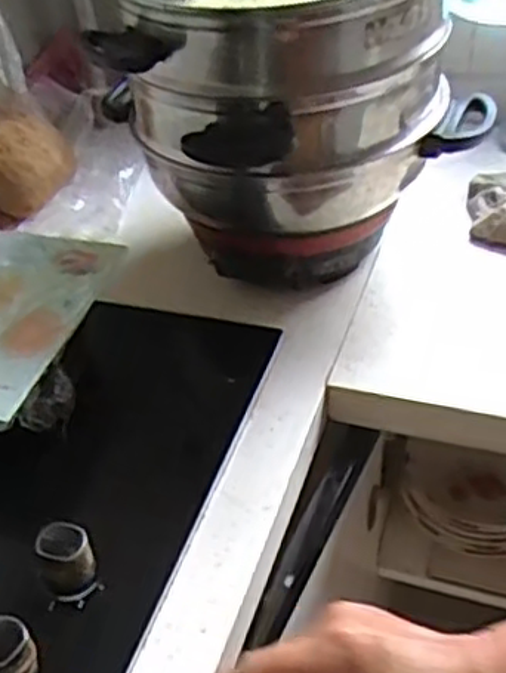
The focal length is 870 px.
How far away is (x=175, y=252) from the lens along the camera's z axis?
1.050 metres

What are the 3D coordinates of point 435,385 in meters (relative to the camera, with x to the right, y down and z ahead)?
(0.192, 0.053, 0.954)

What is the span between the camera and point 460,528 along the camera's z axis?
3.345 ft

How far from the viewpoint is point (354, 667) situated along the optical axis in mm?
394

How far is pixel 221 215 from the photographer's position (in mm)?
864

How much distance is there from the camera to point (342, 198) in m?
0.833

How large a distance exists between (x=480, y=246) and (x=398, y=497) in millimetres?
317

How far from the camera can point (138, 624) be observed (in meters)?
0.912

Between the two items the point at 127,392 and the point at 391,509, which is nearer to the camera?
the point at 127,392

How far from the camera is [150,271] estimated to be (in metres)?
1.058

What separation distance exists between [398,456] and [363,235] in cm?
31.0

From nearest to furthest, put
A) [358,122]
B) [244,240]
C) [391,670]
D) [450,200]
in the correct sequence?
1. [391,670]
2. [358,122]
3. [244,240]
4. [450,200]

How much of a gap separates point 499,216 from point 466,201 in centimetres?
6.6

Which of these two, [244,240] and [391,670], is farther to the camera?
[244,240]

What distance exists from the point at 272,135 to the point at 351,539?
53.9 centimetres

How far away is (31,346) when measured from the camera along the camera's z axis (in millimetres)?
757

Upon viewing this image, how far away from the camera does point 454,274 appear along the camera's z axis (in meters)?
0.965

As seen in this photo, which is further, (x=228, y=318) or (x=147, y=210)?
(x=147, y=210)

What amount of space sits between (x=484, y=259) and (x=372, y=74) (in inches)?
11.78

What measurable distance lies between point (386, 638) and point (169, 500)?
562 mm

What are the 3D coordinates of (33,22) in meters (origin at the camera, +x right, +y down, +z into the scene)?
(-0.332, -0.472, 1.294)

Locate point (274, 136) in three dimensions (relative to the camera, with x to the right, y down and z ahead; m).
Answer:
(0.017, -0.174, 0.772)

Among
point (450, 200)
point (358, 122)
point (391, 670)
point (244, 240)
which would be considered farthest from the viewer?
point (450, 200)
